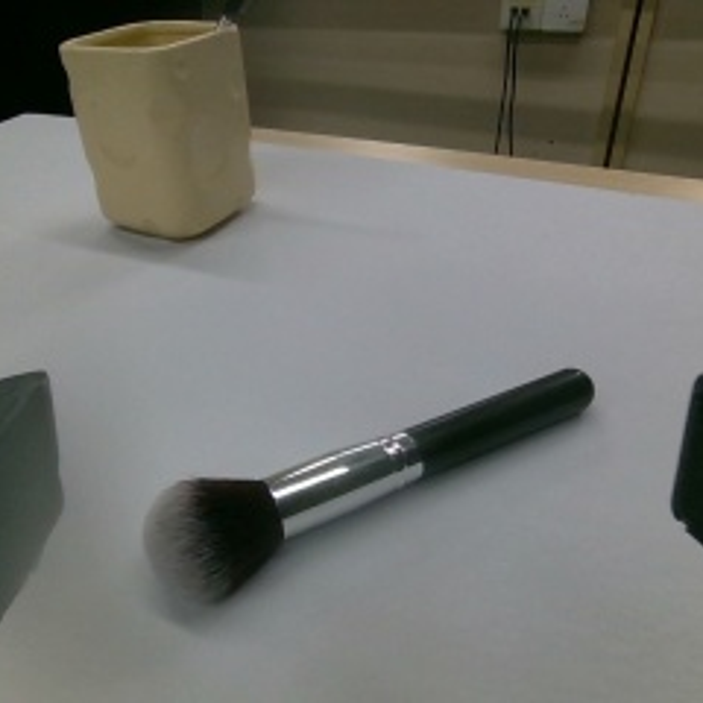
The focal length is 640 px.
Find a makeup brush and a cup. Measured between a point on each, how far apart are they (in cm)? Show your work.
Makeup brush: pixel (224, 519), depth: about 17.9 cm
Cup: pixel (153, 71), depth: about 32.0 cm
Offset across the image: about 19.6 cm
Depth offset = 32.0 - 17.9 = 14.1 cm
Total distance = sqrt(offset across the image^2 + depth offset^2) = sqrt(19.6^2 + 14.1^2) = 24.1 cm
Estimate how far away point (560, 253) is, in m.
0.339
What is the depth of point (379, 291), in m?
0.319
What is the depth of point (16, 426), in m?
0.077
